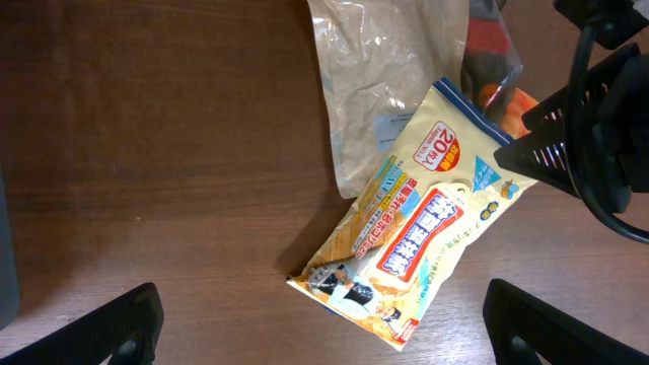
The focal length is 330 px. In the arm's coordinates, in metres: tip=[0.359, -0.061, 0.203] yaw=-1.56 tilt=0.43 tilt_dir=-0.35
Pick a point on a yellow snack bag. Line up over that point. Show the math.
Yellow snack bag: pixel (438, 193)
Spot straight below the gripper: (287, 207)
Error right in the image ≈ 0.123 m
Error up in the image ≈ 0.018 m
Image right, in the arm's axes = (cos(yaw), sin(yaw)) = (cos(-1.56), sin(-1.56)) = (0.011, -1.000)
Image up, in the arm's axes = (-sin(yaw), cos(yaw)) = (1.000, 0.011)
Move = error right × image right + error up × image up = 0.123 × (0.011, -1.000) + 0.018 × (1.000, 0.011) = (0.019, -0.123) m
Goal = tip + move = (0.359, -0.061) + (0.019, -0.123) = (0.378, -0.184) m
Distance to move = √(0.019² + (-0.123)²) = 0.124 m
Lined up before moving (within 0.02 m)? 0.124 ≥ 0.02, so no
